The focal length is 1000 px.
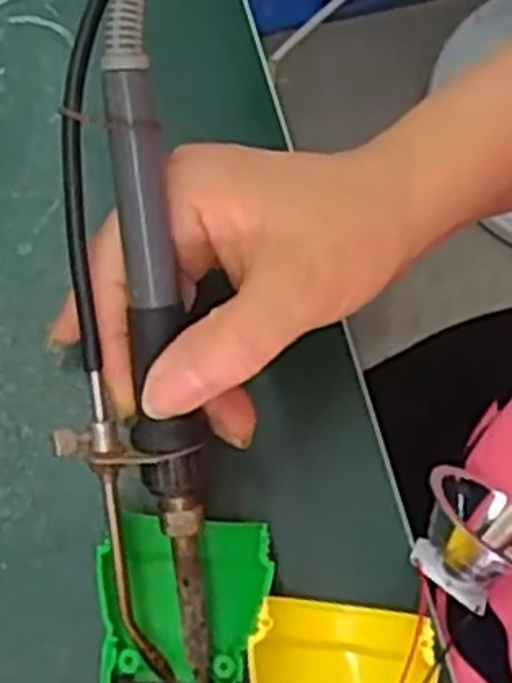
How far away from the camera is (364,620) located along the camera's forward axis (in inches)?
12.36

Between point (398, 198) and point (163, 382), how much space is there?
8.4cm

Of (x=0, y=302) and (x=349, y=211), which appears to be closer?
(x=349, y=211)

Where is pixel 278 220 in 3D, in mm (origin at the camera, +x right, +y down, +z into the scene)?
(6, -33, 272)

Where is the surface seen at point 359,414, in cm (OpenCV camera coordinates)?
(3.5, 2.4, 34.0)

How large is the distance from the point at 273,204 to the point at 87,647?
148 millimetres

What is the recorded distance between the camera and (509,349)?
499 millimetres

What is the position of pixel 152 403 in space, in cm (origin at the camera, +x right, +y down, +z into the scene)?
(-2.7, 1.6, 26.3)

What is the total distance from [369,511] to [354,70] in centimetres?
99.2

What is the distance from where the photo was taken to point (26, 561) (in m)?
0.324

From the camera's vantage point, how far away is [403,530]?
329mm

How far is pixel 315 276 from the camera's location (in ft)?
0.876

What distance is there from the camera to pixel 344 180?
0.932 ft

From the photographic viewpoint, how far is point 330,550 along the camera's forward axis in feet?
1.076

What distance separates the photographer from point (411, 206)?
281 mm

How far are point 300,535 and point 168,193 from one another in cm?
12.4

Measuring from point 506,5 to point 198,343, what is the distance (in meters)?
1.072

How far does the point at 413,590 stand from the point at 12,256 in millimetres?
176

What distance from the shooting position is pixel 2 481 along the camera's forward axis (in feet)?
1.088
